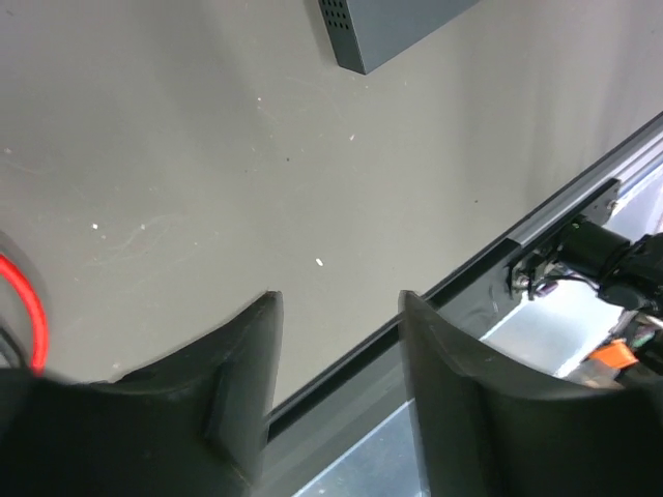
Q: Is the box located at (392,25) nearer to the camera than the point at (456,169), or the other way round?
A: the box located at (392,25)
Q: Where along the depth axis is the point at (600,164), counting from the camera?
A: 48.0 centimeters
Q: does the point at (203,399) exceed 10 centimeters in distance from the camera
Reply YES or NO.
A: NO
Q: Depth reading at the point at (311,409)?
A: 38.0 centimeters
